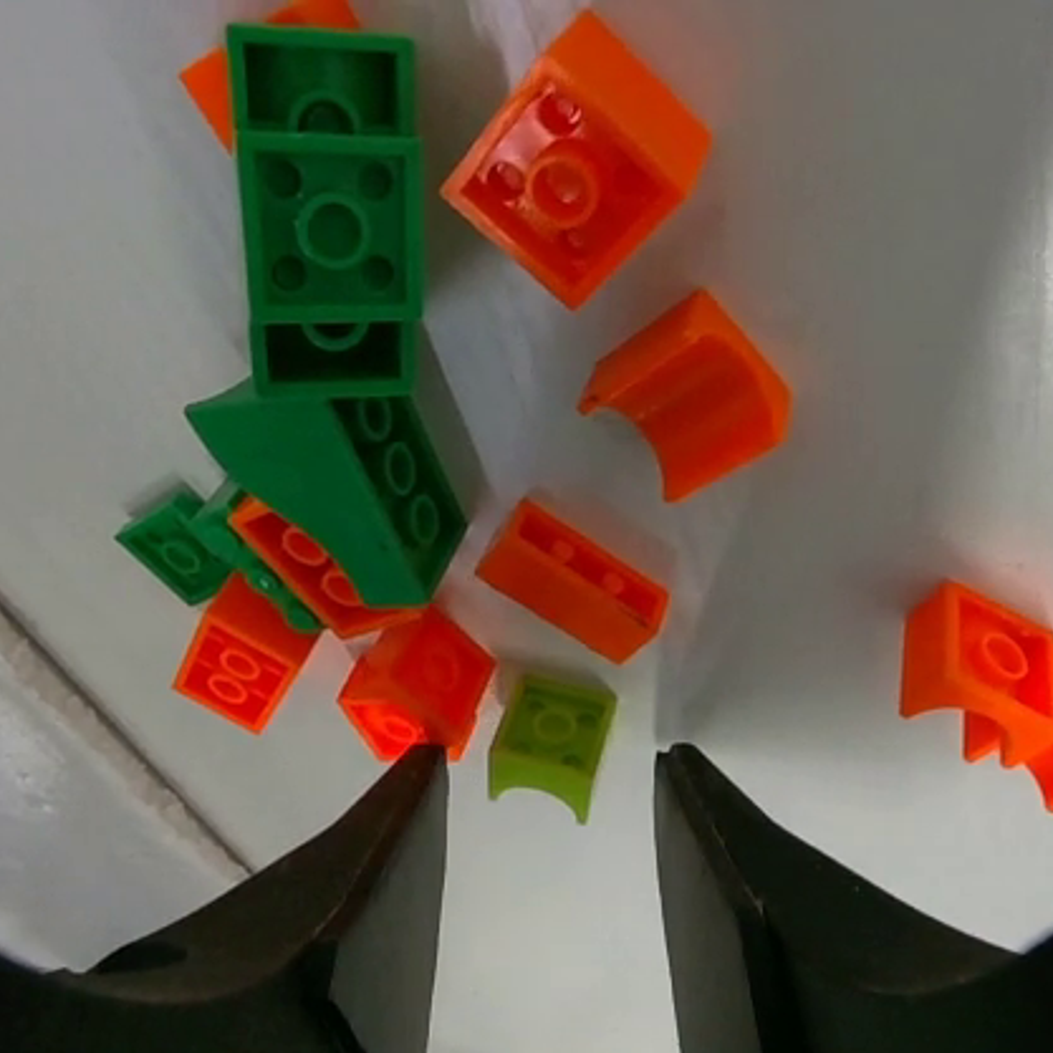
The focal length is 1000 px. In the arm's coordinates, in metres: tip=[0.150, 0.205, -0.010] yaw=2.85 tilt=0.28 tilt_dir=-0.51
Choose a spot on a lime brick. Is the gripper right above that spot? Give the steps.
Lime brick: pixel (551, 731)
Spot straight below the gripper: (550, 760)
Error right in the image ≈ -0.001 m
Error up in the image ≈ 0.004 m
Image right, in the arm's axes = (cos(yaw), sin(yaw)) = (cos(2.85), sin(2.85)) = (-0.958, 0.287)
Image up, in the arm's axes = (-sin(yaw), cos(yaw)) = (-0.287, -0.958)
Move = error right × image right + error up × image up = -0.001 × (-0.958, 0.287) + 0.004 × (-0.287, -0.958) = (0.000, -0.004) m
New position = tip + move = (0.150, 0.205) + (0.000, -0.004) = (0.150, 0.201) m
Distance to move = √(0.000² + (-0.004)²) = 0.004 m
Lined up (within 0.02 m)? 0.004 < 0.02, so yes
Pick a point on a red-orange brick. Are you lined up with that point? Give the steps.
Red-orange brick: pixel (417, 688)
Spot straight below the gripper: (550, 760)
Error right in the image ≈ -0.018 m
Error up in the image ≈ 0.015 m
Image right, in the arm's axes = (cos(yaw), sin(yaw)) = (cos(2.85), sin(2.85)) = (-0.958, 0.287)
Image up, in the arm's axes = (-sin(yaw), cos(yaw)) = (-0.287, -0.958)
Move = error right × image right + error up × image up = -0.018 × (-0.958, 0.287) + 0.015 × (-0.287, -0.958) = (0.013, -0.020) m
New position = tip + move = (0.150, 0.205) + (0.013, -0.020) = (0.163, 0.185) m
Distance to move = √(0.013² + (-0.020)²) = 0.024 m
Lined up (within 0.02 m)? 0.024 ≥ 0.02, so no
